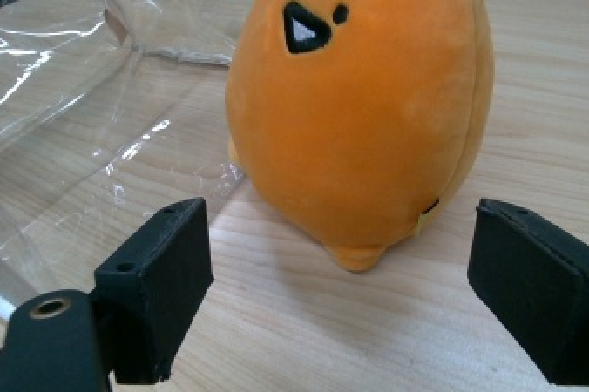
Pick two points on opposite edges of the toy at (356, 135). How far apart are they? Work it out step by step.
Physical size ≈ 10.3 cm
Edge pixels: (232, 135), (481, 135)
Apparent size = 481 − 232 = 249 px
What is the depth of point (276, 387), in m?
0.161
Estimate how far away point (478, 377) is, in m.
0.155
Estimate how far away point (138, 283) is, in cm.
6.5
